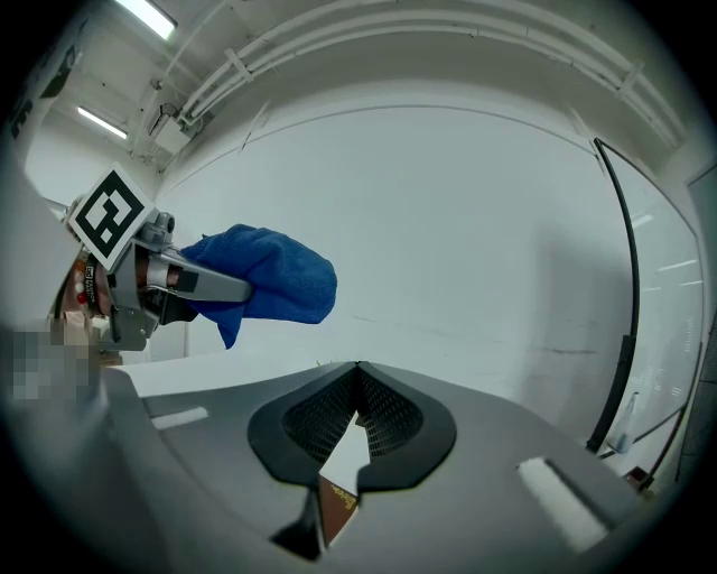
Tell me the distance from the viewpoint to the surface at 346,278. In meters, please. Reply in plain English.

Along the camera's viewing axis, the surface at 346,278 is 0.611 m out.

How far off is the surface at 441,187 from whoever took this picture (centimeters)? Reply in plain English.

The distance between the lens and the surface at 441,187 is 55.7 cm.

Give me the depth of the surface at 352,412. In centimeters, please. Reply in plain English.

The camera is separated from the surface at 352,412 by 9.7 cm.

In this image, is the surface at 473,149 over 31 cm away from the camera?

Yep.

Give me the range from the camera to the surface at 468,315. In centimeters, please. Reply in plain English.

Looking through the camera, the surface at 468,315 is about 47.9 cm away.

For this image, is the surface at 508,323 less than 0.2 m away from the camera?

Nope.

